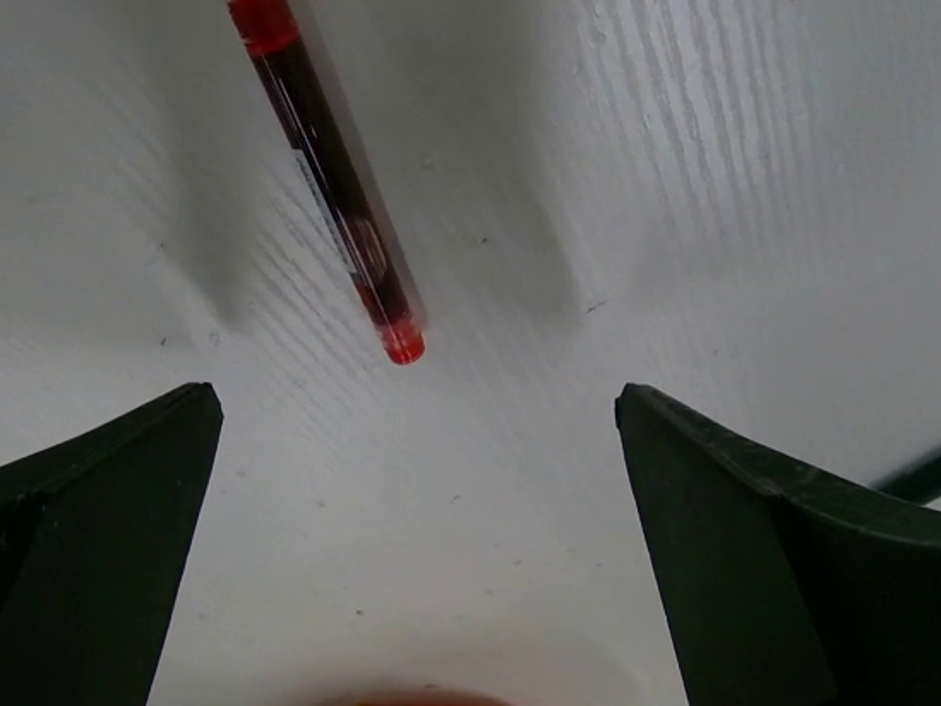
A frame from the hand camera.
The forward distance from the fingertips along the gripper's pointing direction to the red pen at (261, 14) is 0.029 meters.
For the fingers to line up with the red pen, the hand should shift 0.025 meters left.
